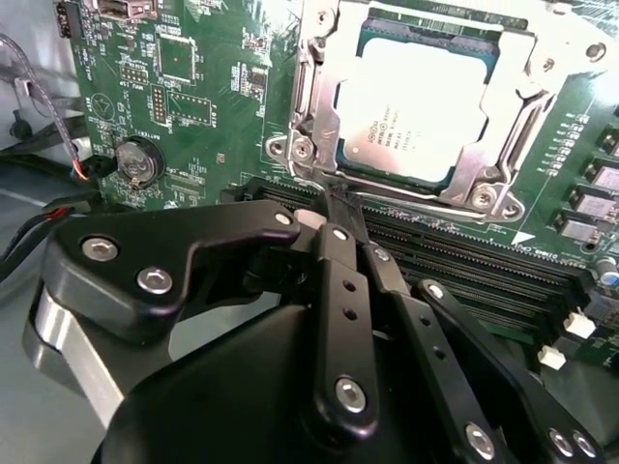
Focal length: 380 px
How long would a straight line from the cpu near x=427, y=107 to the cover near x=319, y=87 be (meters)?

0.037 meters

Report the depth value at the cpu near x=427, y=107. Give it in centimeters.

12.6 centimeters

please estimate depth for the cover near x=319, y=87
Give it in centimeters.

13.4 centimeters

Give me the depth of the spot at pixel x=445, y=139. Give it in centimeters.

13.0 centimeters

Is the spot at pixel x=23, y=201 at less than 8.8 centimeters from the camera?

No

